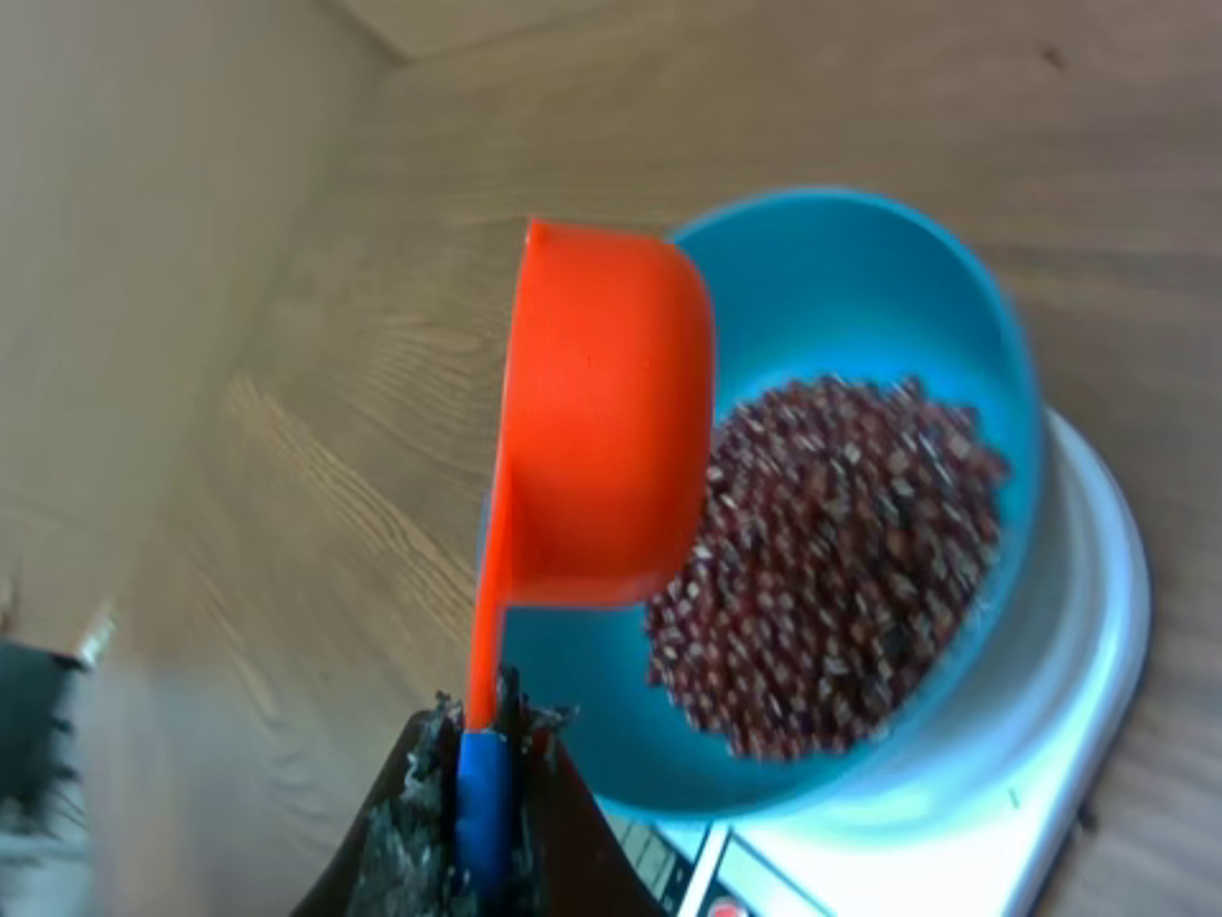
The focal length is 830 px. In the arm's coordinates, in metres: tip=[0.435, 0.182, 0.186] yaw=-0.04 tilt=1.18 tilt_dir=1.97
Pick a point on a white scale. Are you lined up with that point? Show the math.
White scale: at (933, 839)
Spot straight below the gripper: (1026, 877)
Error right in the image ≈ -0.019 m
Error up in the image ≈ 0.010 m
Image right, in the arm's axes = (cos(yaw), sin(yaw)) = (cos(-0.04), sin(-0.04)) = (0.999, -0.040)
Image up, in the arm's axes = (-sin(yaw), cos(yaw)) = (0.040, 0.999)
Move = error right * image right + error up * image up = -0.019 * (0.999, -0.040) + 0.010 * (0.040, 0.999) = (-0.019, 0.011) m
Target = tip + move = (0.435, 0.182) + (-0.019, 0.011) = (0.416, 0.193) m
Length of the move = sqrt((-0.019)^2 + 0.011^2) = 0.022 m
Lined up (within 0.02 m)? 0.022 >= 0.02, so no
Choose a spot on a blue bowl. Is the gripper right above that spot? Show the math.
Blue bowl: at (854, 294)
Spot straight below the gripper: (1026, 877)
Error right in the image ≈ 0.014 m (measured in the arm's xy plane; from this camera angle, the point appears left of the landing spot)
Error up in the image ≈ 0.148 m
Image right, in the arm's axes = (cos(yaw), sin(yaw)) = (cos(-0.04), sin(-0.04)) = (0.999, -0.040)
Image up, in the arm's axes = (-sin(yaw), cos(yaw)) = (0.040, 0.999)
Move = error right * image right + error up * image up = 0.014 * (0.999, -0.040) + 0.148 * (0.040, 0.999) = (0.020, 0.147) m
Target = tip + move = (0.435, 0.182) + (0.020, 0.147) = (0.455, 0.329) m
Length of the move = sqrt(0.020^2 + 0.147^2) = 0.148 m
Lined up (within 0.02 m)? 0.148 >= 0.02, so no
